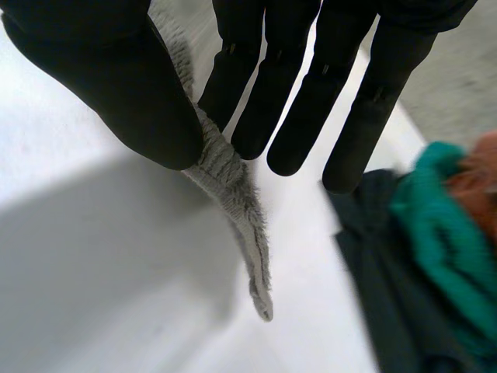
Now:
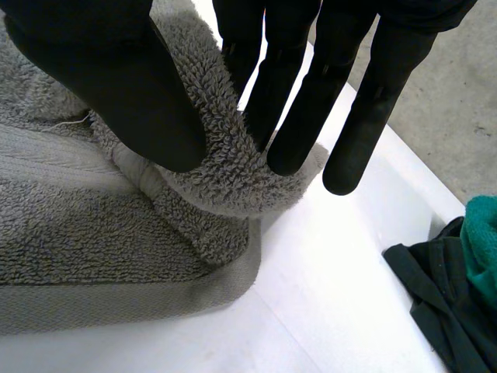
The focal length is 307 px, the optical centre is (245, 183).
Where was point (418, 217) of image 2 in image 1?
[379, 161]
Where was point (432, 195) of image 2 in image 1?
[404, 146]
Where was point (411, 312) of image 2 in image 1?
[335, 235]
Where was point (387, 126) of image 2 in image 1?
hidden
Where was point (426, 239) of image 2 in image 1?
hidden
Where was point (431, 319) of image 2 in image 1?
[351, 242]
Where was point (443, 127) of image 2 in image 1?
[433, 79]
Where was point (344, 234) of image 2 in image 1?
hidden
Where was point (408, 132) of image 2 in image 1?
hidden
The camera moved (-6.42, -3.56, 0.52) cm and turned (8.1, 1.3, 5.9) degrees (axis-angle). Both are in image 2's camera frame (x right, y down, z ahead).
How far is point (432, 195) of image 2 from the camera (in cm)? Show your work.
In image 1: (404, 146)
Lens distortion: small
Corrected for the turn = (404, 146) rotated by (-8.1, -1.3, -5.9) degrees = (391, 174)
Parallax in x = 391 - 432 = -41 px
Pixels from centre = 391 - 245 = 146 px
Depth = (focal length · move right - pixels from centre · move ahead) / parallax = (307 · (-6.42) - 146 · 0.52) / (-41) = (-1970.94 - 75.92) / (-41) = -2046.86 / (-41) = 49.9 cm
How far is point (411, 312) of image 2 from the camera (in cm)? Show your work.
In image 1: (335, 235)
Lens distortion: small
Corrected for the turn = (335, 235) rotated by (-8.1, -1.3, -5.9) degrees = (338, 271)
Parallax in x = 338 - 411 = -73 px
Pixels from centre = 338 - 245 = 93 px
Depth = (focal length · move right - pixels from centre · move ahead) / parallax = (307 · (-6.42) - 93 · 0.52) / (-73) = (-1970.94 - 48.36) / (-73) = -2019.3 / (-73) = 27.7 cm
